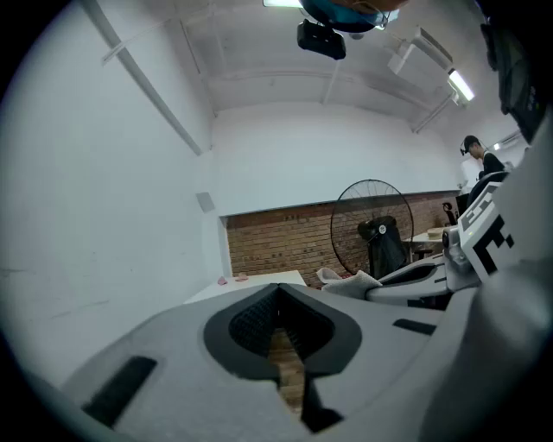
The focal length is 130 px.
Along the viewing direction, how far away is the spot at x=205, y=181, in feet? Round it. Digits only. 4
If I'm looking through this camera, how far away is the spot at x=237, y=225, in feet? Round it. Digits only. 5
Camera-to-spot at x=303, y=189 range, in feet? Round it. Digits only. 5
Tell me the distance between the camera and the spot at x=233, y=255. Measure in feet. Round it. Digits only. 5
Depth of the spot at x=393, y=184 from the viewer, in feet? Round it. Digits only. 5
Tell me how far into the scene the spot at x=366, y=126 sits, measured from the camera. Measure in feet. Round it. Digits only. 5
